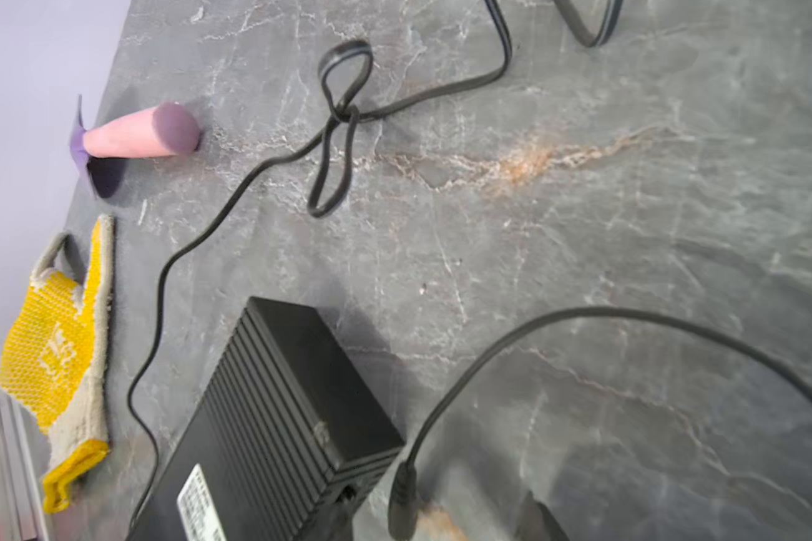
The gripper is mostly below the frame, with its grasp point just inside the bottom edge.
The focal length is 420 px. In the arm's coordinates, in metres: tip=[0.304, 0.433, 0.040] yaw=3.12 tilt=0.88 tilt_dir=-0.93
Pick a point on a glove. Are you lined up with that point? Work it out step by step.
Glove: pixel (57, 354)
Spot straight below the gripper: (486, 498)
Offset right in the image ≈ -0.352 m
Offset up in the image ≈ 0.044 m
Image right, in the arm's axes = (cos(yaw), sin(yaw)) = (cos(3.12), sin(3.12)) = (-1.000, 0.022)
Image up, in the arm's axes = (-sin(yaw), cos(yaw)) = (-0.022, -1.000)
Move = offset right × image right + offset up × image up = -0.352 × (-1.000, 0.022) + 0.044 × (-0.022, -1.000) = (0.351, -0.052) m
Target = tip + move = (0.304, 0.433) + (0.351, -0.052) = (0.655, 0.381) m
Length of the move = √(0.351² + (-0.052)²) = 0.355 m
Lined up (within 0.02 m)? 0.355 ≥ 0.02, so no
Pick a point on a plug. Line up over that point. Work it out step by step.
Plug: pixel (405, 503)
Spot straight below the gripper: (486, 498)
Offset right in the image ≈ -0.027 m
Offset up in the image ≈ -0.005 m
Image right, in the arm's axes = (cos(yaw), sin(yaw)) = (cos(3.12), sin(3.12)) = (-1.000, 0.022)
Image up, in the arm's axes = (-sin(yaw), cos(yaw)) = (-0.022, -1.000)
Move = offset right × image right + offset up × image up = -0.027 × (-1.000, 0.022) + (-0.005) × (-0.022, -1.000) = (0.027, 0.004) m
Target = tip + move = (0.304, 0.433) + (0.027, 0.004) = (0.331, 0.437) m
Length of the move = √(0.027² + 0.004²) = 0.027 m
Already lined up (within 0.02 m)? 0.027 ≥ 0.02, so no
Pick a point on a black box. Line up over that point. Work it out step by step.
Black box: pixel (269, 443)
Spot straight below the gripper: (486, 498)
Offset right in the image ≈ -0.060 m
Offset up in the image ≈ 0.012 m
Image right, in the arm's axes = (cos(yaw), sin(yaw)) = (cos(3.12), sin(3.12)) = (-1.000, 0.022)
Image up, in the arm's axes = (-sin(yaw), cos(yaw)) = (-0.022, -1.000)
Move = offset right × image right + offset up × image up = -0.060 × (-1.000, 0.022) + 0.012 × (-0.022, -1.000) = (0.060, -0.013) m
Target = tip + move = (0.304, 0.433) + (0.060, -0.013) = (0.364, 0.420) m
Length of the move = √(0.060² + (-0.013)²) = 0.061 m
Already lined up (within 0.02 m)? 0.061 ≥ 0.02, so no
